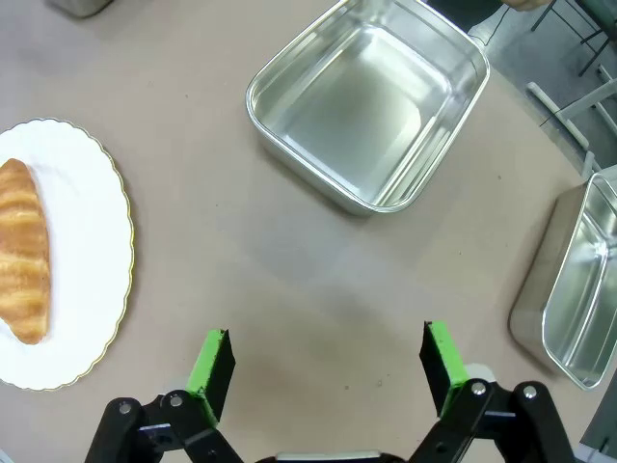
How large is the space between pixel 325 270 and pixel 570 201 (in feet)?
0.790

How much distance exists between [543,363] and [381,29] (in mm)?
343

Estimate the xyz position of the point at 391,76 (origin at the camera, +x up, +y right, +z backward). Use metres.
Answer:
(0.144, 0.074, -0.282)

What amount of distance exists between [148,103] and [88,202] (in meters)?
0.093

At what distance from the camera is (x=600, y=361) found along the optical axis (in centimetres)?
23.9

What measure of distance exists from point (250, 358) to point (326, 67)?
0.795 feet

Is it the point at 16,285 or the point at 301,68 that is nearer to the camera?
the point at 16,285

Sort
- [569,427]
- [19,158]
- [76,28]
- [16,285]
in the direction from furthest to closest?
1. [569,427]
2. [76,28]
3. [19,158]
4. [16,285]

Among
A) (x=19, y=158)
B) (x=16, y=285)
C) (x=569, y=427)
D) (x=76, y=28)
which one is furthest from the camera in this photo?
(x=569, y=427)

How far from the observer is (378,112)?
0.275m

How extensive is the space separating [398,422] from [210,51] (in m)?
0.345

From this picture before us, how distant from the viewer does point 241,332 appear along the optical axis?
240mm

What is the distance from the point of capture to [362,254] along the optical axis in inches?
10.19

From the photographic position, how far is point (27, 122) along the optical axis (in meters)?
0.232

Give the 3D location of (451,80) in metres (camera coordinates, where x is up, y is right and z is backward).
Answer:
(0.144, 0.130, -0.277)

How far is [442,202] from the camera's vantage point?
27.4cm

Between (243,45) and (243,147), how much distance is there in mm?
98

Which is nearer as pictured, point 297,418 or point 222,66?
point 297,418

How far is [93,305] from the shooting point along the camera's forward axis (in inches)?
8.48

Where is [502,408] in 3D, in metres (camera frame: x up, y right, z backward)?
(-0.051, 0.058, -0.084)

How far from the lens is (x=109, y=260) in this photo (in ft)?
0.723

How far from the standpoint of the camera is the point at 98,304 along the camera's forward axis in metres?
0.216

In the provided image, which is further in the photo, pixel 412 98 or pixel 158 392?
pixel 412 98
